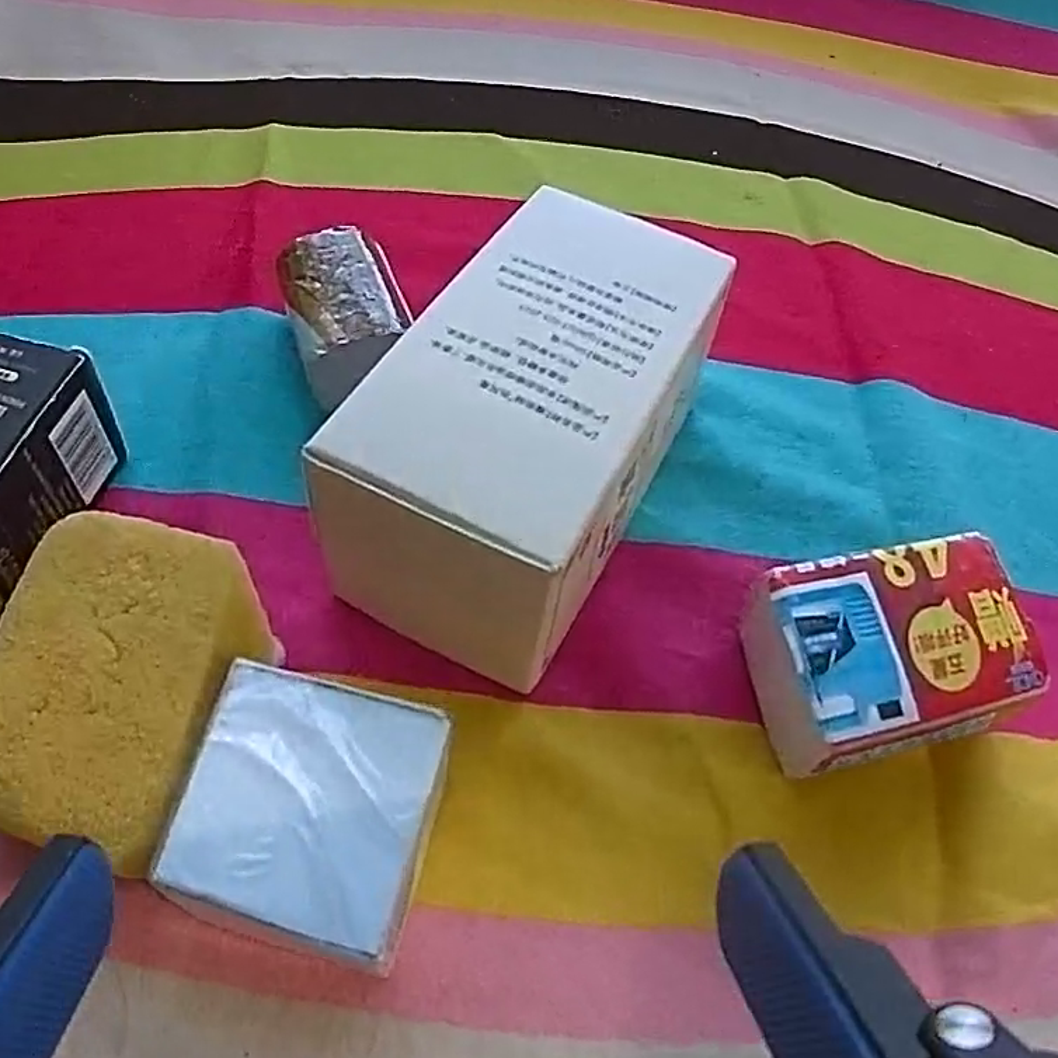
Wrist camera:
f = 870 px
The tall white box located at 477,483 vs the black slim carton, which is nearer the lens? The tall white box.
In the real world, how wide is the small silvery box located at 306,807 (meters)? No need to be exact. Approx. 0.04 m.
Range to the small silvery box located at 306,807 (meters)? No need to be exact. Approx. 0.14 m.
